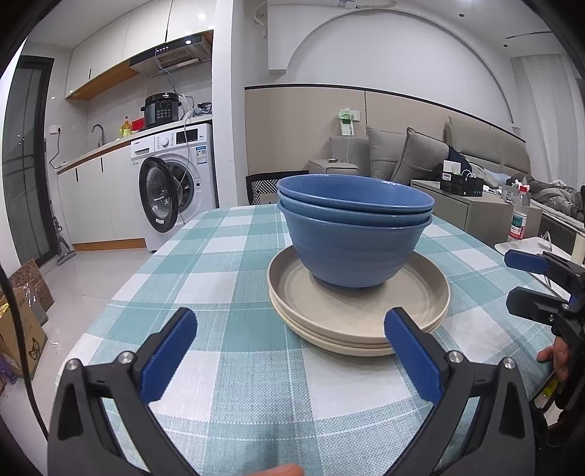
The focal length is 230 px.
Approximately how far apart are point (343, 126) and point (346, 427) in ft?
6.376

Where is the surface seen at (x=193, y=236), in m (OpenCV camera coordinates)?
(-0.218, -0.015, 0.467)

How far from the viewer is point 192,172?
1.273 metres

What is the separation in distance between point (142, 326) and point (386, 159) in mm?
1741

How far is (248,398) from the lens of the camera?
138 mm

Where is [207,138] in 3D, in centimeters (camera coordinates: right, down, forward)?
(-51.8, -64.7, 122.0)

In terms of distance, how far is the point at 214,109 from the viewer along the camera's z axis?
1.161 metres

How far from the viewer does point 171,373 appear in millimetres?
76

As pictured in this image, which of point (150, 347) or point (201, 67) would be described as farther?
point (201, 67)

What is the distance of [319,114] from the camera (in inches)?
65.68

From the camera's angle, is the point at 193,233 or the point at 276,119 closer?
the point at 193,233

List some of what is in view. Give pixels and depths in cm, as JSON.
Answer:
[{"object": "teal-and-white checked cloth", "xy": [227, 256], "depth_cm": 36.9}, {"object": "sofa", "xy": [410, 157], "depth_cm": 129.6}, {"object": "washing machine", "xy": [172, 190], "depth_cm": 107.9}]

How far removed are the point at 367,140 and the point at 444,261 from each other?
1609 millimetres

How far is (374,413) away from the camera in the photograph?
11.8 centimetres

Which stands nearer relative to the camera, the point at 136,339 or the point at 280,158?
the point at 136,339

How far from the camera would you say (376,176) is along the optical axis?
1.593 m

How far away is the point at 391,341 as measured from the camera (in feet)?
0.327

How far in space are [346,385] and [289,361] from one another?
0.054 metres
